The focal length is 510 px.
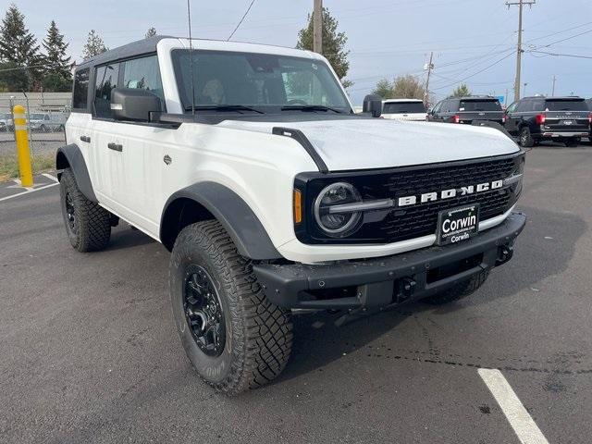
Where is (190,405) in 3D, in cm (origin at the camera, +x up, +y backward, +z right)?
(-96, -265, -55)

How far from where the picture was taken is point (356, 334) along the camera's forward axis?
11.2 ft

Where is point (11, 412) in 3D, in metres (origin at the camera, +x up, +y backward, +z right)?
(-0.97, -2.59, -1.45)

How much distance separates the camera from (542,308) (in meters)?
3.82

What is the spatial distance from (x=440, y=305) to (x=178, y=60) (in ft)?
8.55

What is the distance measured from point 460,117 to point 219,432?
16015 millimetres

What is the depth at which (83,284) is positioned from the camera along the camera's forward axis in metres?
4.38

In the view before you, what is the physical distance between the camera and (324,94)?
416 cm

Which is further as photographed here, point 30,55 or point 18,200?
point 30,55

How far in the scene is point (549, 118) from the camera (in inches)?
635

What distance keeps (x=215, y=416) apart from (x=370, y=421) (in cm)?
77

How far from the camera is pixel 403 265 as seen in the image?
2383 millimetres

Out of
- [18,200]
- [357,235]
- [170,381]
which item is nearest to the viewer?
[357,235]

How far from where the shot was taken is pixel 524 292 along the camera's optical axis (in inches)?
162

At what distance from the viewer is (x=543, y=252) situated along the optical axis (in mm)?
5172

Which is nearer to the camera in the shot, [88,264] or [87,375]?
[87,375]

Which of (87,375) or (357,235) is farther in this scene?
(87,375)

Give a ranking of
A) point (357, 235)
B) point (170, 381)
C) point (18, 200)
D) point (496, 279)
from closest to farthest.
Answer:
point (357, 235), point (170, 381), point (496, 279), point (18, 200)

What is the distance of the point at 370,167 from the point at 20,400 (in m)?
2.19

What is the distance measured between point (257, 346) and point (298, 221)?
0.68 metres

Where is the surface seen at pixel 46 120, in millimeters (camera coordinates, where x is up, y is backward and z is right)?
(6263, -31391, -15414)

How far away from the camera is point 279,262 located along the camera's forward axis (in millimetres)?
2369

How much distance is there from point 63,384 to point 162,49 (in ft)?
7.31
